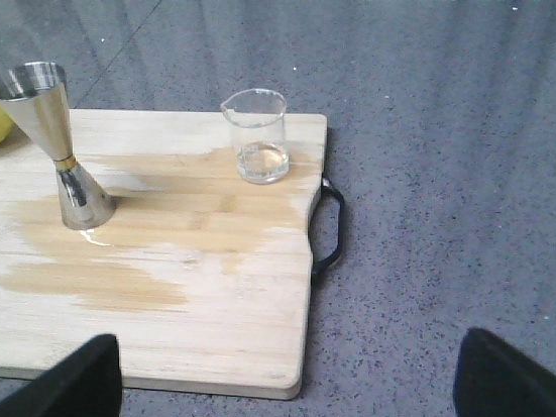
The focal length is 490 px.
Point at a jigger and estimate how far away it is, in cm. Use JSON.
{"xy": [30, 91], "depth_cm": 31.6}
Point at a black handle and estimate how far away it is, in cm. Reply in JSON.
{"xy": [328, 189], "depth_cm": 40.6}
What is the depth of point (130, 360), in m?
0.30
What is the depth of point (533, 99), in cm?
49.6
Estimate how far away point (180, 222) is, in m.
0.38
